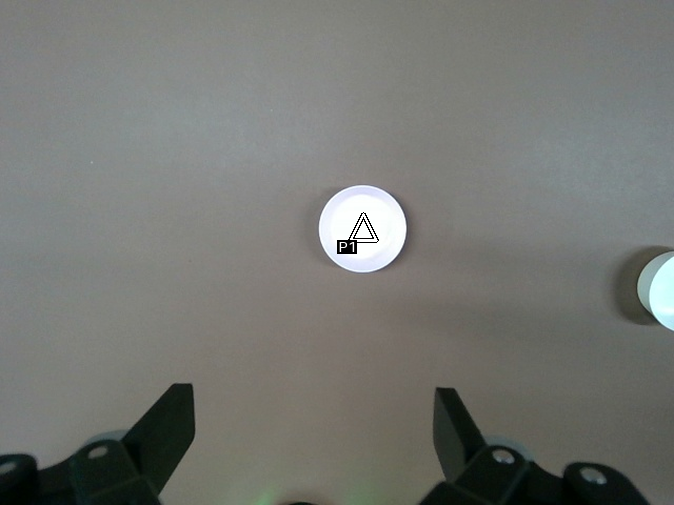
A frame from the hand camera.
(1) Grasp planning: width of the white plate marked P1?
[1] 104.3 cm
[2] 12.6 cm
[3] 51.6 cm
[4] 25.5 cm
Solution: [2] 12.6 cm
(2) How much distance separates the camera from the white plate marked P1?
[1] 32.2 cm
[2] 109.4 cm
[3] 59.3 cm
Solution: [3] 59.3 cm
